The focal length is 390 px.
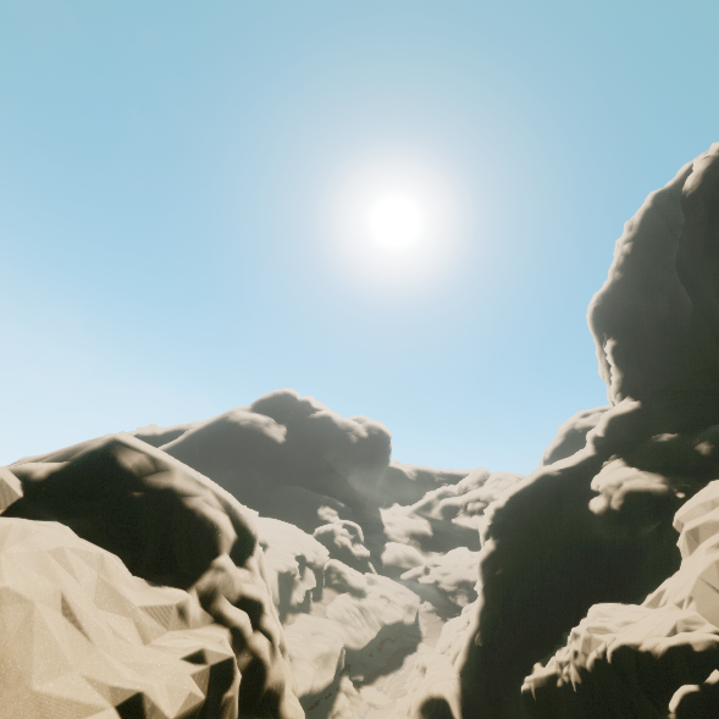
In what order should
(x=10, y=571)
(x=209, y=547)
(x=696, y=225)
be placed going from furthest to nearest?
(x=696, y=225), (x=209, y=547), (x=10, y=571)

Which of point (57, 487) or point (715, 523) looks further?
point (715, 523)

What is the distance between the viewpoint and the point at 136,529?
19.4 ft

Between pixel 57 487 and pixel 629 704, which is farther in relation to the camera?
pixel 629 704

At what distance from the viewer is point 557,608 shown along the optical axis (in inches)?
860

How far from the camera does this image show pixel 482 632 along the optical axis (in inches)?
954

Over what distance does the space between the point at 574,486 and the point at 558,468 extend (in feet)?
5.97

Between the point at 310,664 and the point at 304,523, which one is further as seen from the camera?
the point at 304,523

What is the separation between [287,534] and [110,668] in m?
43.1

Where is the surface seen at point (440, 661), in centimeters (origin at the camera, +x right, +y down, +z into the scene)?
(602, 2257, 2855)

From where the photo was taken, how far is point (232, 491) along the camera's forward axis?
211 feet

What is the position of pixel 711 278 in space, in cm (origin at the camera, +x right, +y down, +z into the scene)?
(2342, -530, 2573)

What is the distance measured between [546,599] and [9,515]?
26.3 metres

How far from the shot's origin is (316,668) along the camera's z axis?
29741 millimetres

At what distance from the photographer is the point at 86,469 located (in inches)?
242

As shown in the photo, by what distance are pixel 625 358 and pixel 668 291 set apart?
5.65 meters

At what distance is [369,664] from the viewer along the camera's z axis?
36949 millimetres

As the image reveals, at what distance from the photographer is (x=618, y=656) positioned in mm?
14516

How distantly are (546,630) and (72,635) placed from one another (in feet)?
83.7

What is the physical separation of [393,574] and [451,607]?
79.3 ft

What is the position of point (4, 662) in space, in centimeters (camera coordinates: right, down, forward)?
(-261, 223, 287)

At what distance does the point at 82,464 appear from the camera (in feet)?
20.2

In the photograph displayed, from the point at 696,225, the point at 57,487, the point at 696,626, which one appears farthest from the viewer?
the point at 696,225
